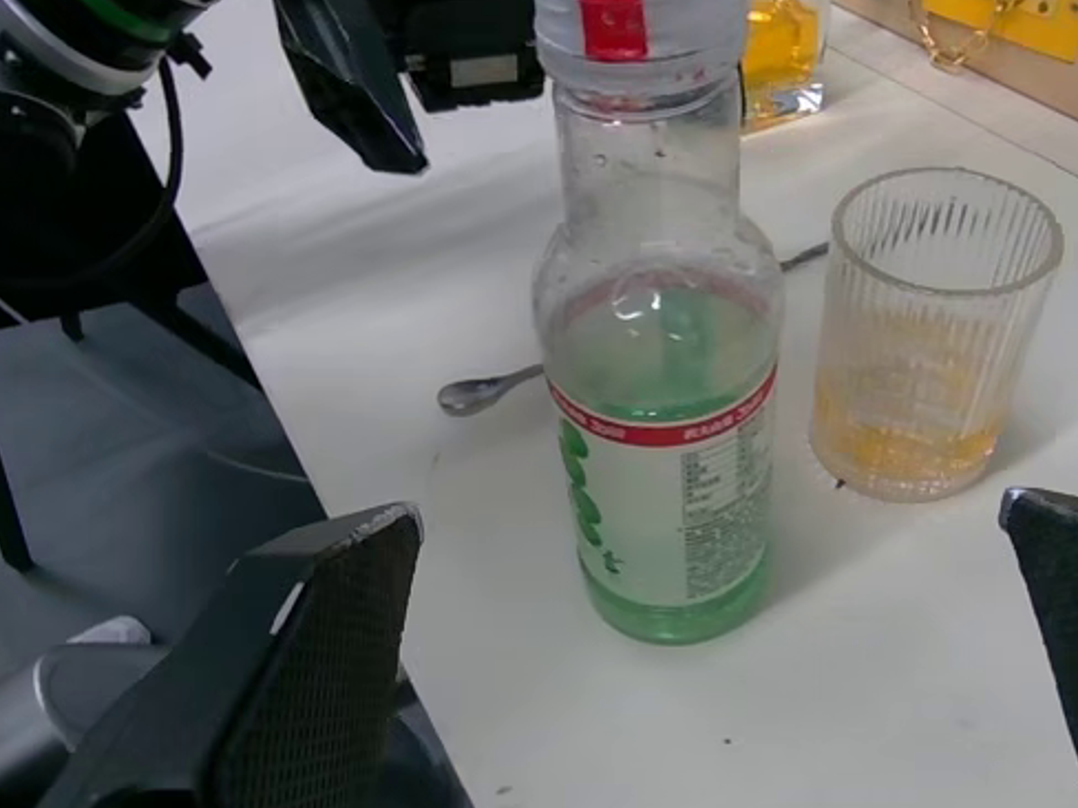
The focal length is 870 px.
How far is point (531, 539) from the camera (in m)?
0.31
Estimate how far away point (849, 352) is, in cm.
28.1
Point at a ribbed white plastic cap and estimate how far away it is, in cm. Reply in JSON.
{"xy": [654, 23], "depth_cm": 14.6}
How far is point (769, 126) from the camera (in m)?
0.49
